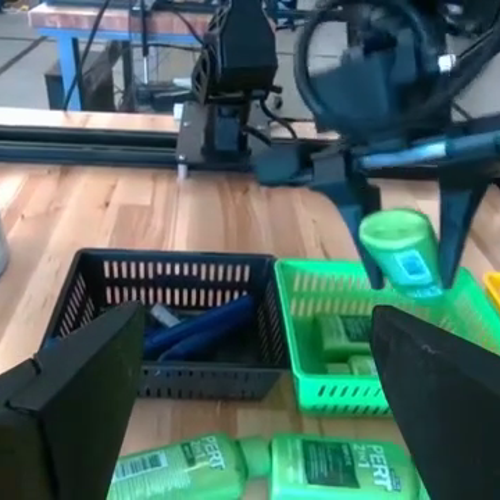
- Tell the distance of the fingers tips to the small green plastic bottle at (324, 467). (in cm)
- 18.1cm.
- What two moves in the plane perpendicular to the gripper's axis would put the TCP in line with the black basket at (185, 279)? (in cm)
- Left: 3.7cm, then down: 8.8cm.
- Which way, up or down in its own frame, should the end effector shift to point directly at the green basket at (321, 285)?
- Down.
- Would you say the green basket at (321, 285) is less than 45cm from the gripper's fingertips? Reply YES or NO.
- YES.
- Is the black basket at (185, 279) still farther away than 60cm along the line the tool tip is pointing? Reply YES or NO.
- NO.
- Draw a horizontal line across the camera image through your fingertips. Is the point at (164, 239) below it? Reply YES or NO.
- NO.
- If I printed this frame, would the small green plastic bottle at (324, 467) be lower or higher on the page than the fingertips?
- Lower.
